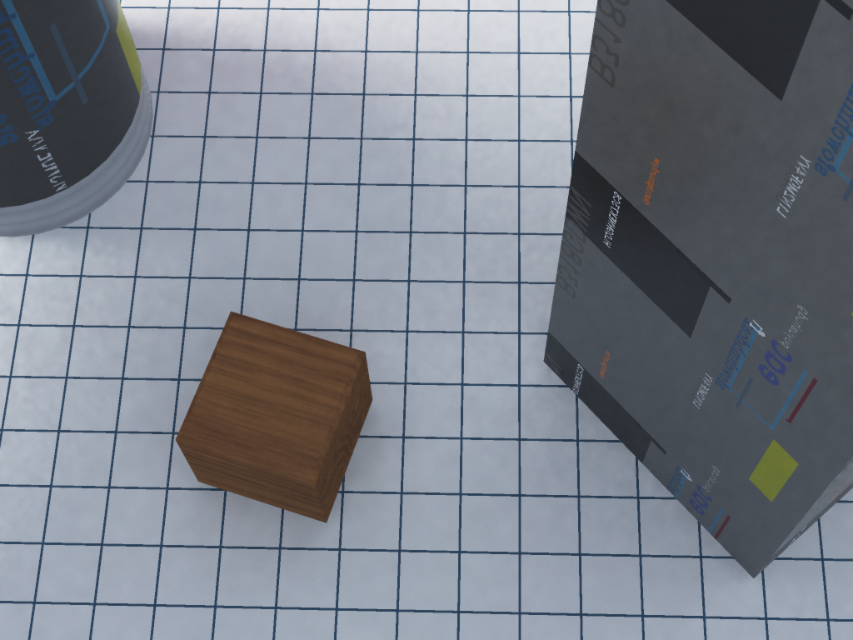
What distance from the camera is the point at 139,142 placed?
1.160 ft

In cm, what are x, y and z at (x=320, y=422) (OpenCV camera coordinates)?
(-2.2, 2.2, 29.4)

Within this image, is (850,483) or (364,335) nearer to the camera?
(850,483)

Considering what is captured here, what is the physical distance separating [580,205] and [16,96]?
0.418 feet

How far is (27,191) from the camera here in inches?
13.05

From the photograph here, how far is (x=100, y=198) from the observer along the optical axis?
0.350 m

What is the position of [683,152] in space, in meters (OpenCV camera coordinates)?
(0.039, -0.026, 0.214)

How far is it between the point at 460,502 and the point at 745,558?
0.065 metres

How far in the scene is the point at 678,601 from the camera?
1.012ft

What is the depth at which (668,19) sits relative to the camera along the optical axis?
193 millimetres

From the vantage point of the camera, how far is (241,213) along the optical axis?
0.351 meters

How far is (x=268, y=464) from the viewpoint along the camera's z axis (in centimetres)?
29.1

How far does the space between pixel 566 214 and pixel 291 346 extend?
0.071 m

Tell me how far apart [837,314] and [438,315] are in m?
0.144

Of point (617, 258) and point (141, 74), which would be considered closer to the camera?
point (617, 258)

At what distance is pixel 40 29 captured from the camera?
0.290 meters

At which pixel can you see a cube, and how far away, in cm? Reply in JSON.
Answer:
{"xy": [276, 416], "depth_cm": 29.5}

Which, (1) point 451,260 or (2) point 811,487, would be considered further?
(1) point 451,260
